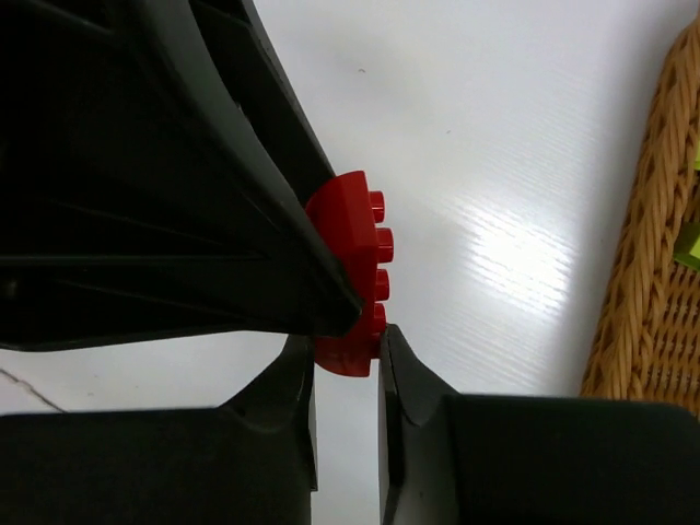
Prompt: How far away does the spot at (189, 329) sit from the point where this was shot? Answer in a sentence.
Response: The spot at (189, 329) sits about 0.094 meters away.

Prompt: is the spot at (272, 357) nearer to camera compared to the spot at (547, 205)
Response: No.

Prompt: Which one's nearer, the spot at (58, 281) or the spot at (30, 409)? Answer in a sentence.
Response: It looks like the spot at (58, 281) is nearer.

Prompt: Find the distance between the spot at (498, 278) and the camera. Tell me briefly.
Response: Approximately 0.300 meters.

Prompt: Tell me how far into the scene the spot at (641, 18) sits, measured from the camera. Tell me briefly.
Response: Around 0.274 meters.

